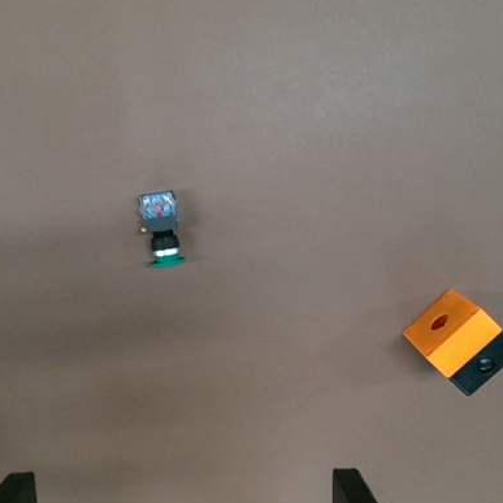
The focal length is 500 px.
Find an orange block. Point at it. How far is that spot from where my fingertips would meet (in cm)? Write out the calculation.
Where the fingertips would meet: pixel (185, 478), depth ~ 16.4 cm
Orange block: pixel (454, 329), depth ~ 50.0 cm
Ahead = object depth - fingertip depth = 50.0 - 16.4 = 33.6 cm
Right of the fingertips ~ 24.6 cm
Down from the fingertips ~ -2.6 cm
Distance = sqrt(ahead**2 + right**2 + down**2) = sqrt(33.6**2 + 24.6**2 + (-2.6)**2) = 41.7 cm
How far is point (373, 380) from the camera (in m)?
0.59
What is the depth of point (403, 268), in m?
0.55
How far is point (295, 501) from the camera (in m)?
0.64
